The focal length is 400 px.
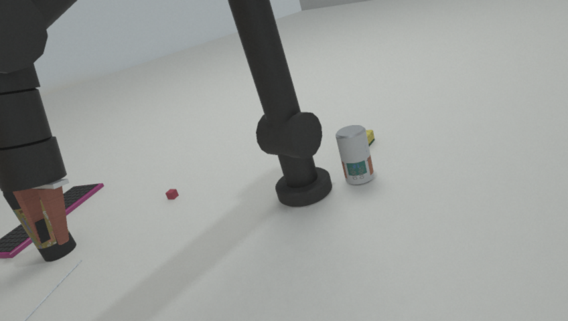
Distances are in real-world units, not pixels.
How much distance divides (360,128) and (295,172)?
0.170 m

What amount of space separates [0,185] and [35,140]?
72 millimetres

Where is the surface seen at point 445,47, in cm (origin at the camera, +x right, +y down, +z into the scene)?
(72.1, -50.8, 177.2)

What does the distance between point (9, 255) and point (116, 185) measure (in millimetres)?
358

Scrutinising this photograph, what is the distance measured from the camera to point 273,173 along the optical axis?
3.468 ft

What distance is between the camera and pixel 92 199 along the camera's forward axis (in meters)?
1.233

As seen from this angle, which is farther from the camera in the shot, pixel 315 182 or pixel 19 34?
pixel 315 182

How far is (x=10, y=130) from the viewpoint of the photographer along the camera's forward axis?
1.543 ft

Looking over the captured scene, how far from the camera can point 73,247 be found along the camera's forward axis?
38.11 inches

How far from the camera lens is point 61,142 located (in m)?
2.082

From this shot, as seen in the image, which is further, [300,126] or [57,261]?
[57,261]

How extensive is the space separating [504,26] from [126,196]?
69.92 inches

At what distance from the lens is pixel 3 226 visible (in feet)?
4.033

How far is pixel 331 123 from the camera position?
4.205 ft

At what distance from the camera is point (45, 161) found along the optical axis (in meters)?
0.495

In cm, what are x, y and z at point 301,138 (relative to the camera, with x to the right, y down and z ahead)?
(3.6, -4.6, 81.1)

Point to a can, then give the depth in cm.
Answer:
[355,154], 85.0 cm

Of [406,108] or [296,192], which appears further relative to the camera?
[406,108]
